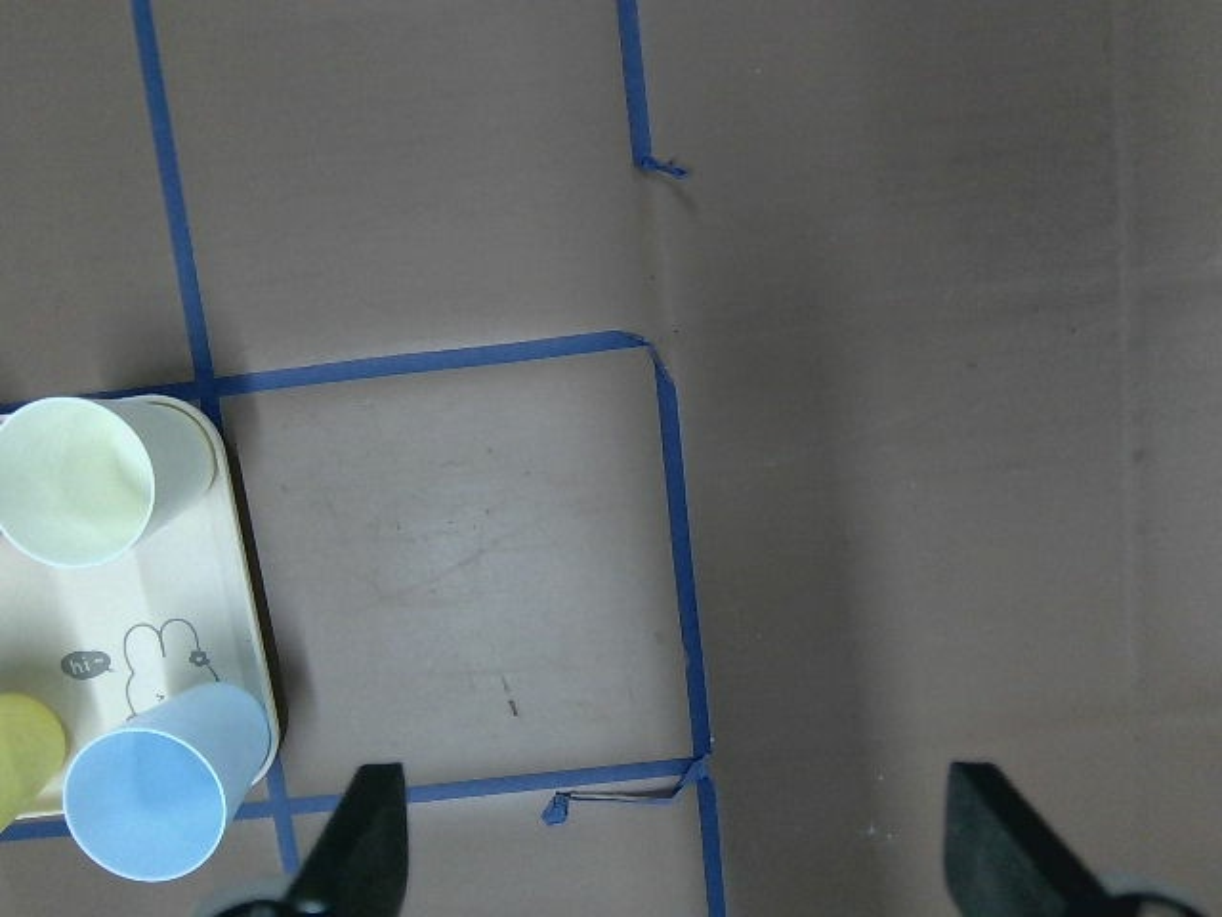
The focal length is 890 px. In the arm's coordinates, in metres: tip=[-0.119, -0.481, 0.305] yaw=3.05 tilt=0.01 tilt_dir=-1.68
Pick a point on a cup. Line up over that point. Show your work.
Cup: pixel (155, 791)
Where the gripper would land: (643, 506)
Error right in the image ≈ -0.258 m
Error up in the image ≈ -0.141 m
Image right, in the arm's axes = (cos(yaw), sin(yaw)) = (cos(3.05), sin(3.05)) = (-0.996, 0.091)
Image up, in the arm's axes = (-sin(yaw), cos(yaw)) = (-0.091, -0.996)
Move = error right × image right + error up × image up = -0.258 × (-0.996, 0.091) + (-0.141) × (-0.091, -0.996) = (0.270, 0.117) m
New position = tip + move = (-0.119, -0.481) + (0.270, 0.117) = (0.151, -0.364) m
Distance to move = √(0.270² + 0.117²) = 0.294 m
Lined up already (within 0.02 m)? 0.294 ≥ 0.02, so no
